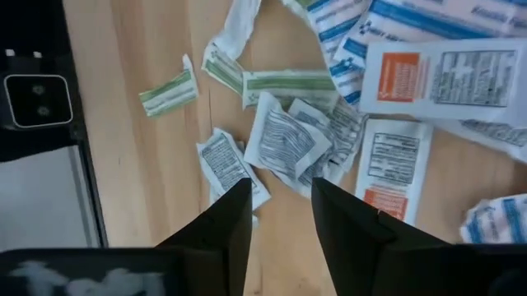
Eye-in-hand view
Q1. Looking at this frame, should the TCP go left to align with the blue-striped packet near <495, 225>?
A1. nope

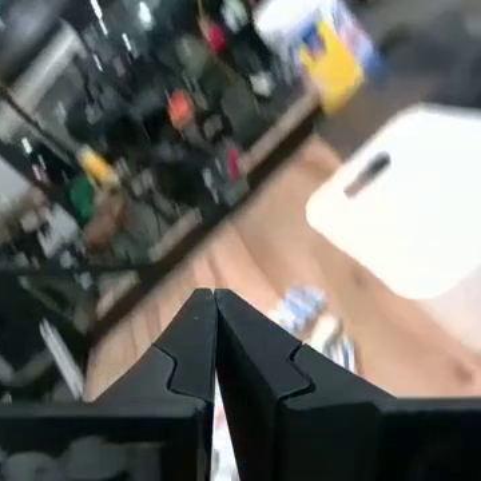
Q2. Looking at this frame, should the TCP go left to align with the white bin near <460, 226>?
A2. nope

